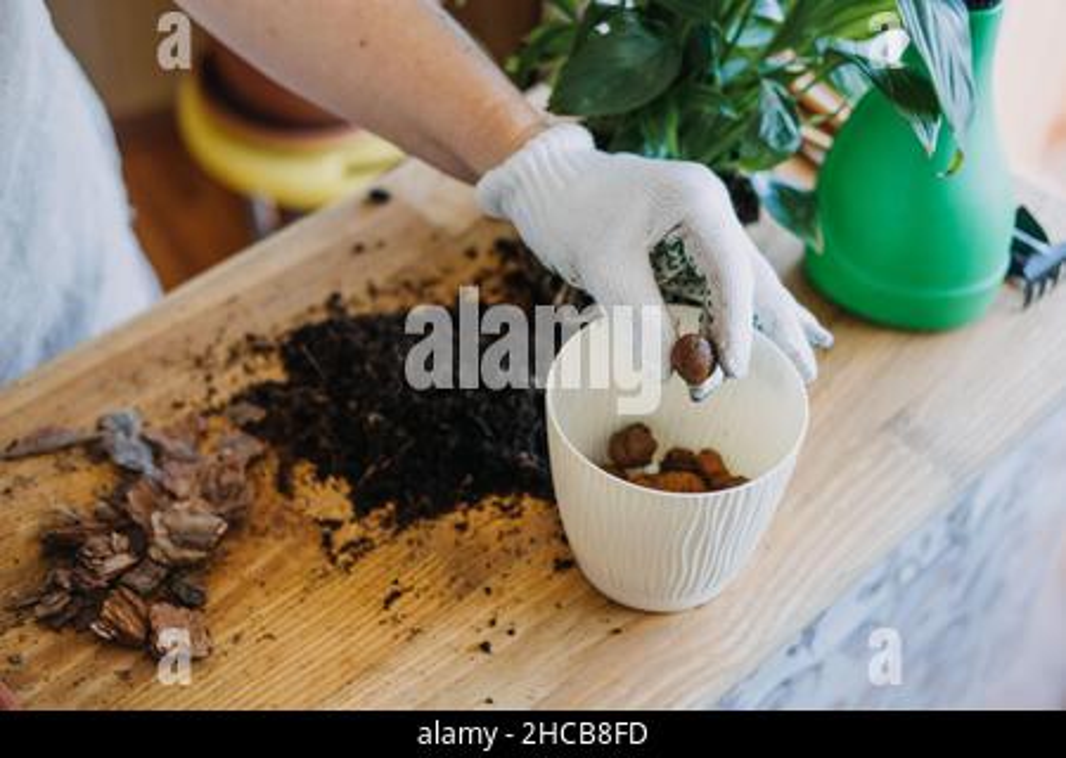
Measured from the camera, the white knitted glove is 40.6 inches away.
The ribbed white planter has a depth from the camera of 38.3 inches.
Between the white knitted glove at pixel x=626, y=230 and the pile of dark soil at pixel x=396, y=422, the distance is 7.4 inches.
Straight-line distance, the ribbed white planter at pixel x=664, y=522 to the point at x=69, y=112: 19.3 inches.
